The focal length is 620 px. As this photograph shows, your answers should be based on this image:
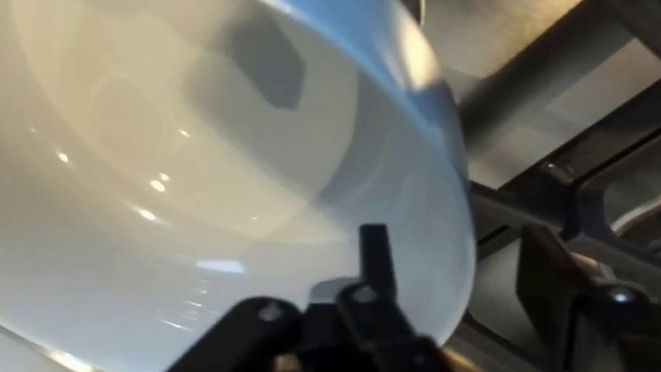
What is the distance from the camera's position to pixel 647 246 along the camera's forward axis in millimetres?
302

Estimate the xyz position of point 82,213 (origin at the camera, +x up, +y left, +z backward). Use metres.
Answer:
(-0.011, 0.096, -0.242)

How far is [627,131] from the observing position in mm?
233

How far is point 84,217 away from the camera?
243 mm

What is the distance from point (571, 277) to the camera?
134mm

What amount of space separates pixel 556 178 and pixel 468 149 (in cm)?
7.7

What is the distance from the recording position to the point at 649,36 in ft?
0.59

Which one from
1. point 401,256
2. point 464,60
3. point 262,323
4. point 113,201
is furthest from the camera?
point 464,60

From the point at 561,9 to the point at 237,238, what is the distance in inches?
6.55

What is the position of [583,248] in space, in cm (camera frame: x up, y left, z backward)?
(-2.5, -10.0, -24.6)

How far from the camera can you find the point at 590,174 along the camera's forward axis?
0.25 meters

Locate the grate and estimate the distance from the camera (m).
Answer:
[642, 10], 0.174 m

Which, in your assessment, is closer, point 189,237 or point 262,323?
point 262,323

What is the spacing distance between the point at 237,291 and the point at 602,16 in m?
0.19

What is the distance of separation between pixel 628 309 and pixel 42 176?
20.1 centimetres

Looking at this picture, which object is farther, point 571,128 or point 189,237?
point 571,128

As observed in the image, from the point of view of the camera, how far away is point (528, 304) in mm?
160

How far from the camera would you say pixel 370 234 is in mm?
157
